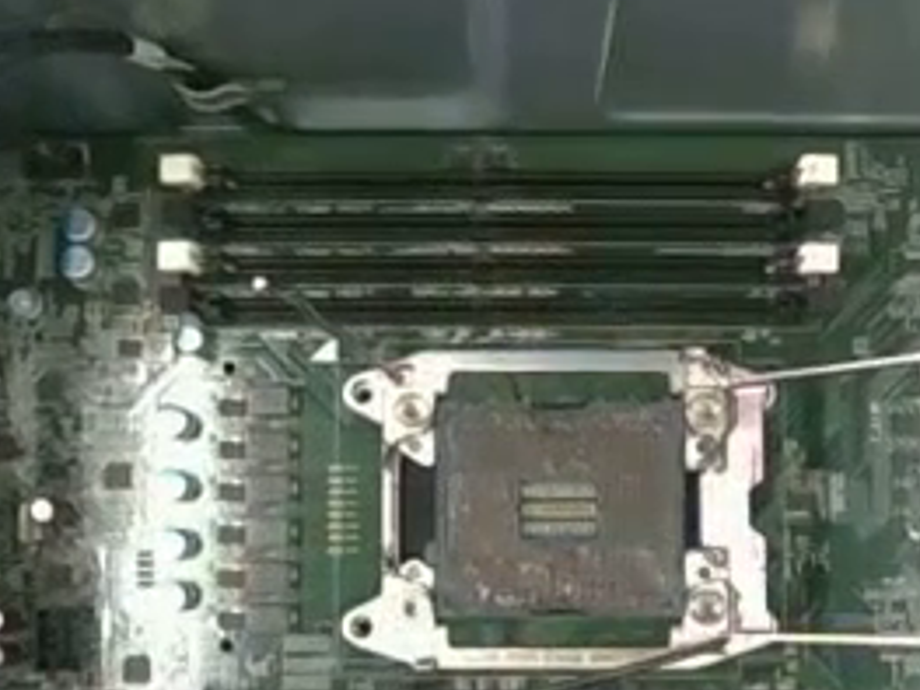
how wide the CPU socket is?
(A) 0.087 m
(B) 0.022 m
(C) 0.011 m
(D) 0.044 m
(A)
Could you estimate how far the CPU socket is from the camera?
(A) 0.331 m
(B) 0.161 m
(A)
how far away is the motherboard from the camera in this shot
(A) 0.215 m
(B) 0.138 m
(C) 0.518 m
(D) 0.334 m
(D)
